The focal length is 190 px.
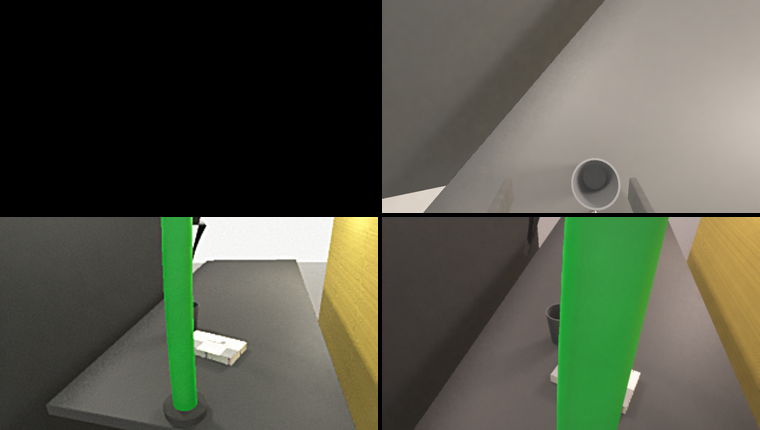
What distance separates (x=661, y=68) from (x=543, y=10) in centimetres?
40.9

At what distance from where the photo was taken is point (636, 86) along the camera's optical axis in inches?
15.33

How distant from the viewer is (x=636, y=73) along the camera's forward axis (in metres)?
0.396

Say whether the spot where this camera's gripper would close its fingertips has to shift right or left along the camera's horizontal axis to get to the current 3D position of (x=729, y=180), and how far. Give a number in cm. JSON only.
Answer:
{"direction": "right", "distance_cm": 27.4}

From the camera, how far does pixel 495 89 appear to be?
2.123 ft

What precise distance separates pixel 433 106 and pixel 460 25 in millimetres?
219

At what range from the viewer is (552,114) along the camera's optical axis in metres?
0.393

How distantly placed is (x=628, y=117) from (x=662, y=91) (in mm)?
88

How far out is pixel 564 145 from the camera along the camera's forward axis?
0.375 metres

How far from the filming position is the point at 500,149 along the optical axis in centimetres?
38.6

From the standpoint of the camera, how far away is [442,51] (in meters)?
0.414

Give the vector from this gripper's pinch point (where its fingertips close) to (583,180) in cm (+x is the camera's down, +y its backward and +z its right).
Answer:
(7.8, -21.5, 2.3)

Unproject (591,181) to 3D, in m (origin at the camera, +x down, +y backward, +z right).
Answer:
(0.137, -0.350, 0.037)

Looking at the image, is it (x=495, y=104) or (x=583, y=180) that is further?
(x=495, y=104)

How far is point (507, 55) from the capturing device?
23.47 inches

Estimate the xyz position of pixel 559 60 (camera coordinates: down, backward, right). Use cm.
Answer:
(-10.2, -42.2, -2.5)

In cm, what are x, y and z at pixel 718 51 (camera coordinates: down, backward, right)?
(-11.1, -39.0, 30.1)

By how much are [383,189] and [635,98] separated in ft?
2.266

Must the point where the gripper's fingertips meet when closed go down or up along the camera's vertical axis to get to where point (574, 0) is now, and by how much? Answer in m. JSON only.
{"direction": "up", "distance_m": 0.448}

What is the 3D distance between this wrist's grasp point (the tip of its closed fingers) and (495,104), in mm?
629

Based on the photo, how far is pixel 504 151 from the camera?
1.261 ft

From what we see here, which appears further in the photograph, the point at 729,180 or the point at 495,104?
the point at 495,104

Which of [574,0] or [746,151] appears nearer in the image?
[746,151]

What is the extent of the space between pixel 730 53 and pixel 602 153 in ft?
1.079

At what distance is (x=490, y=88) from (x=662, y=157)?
1.740 feet
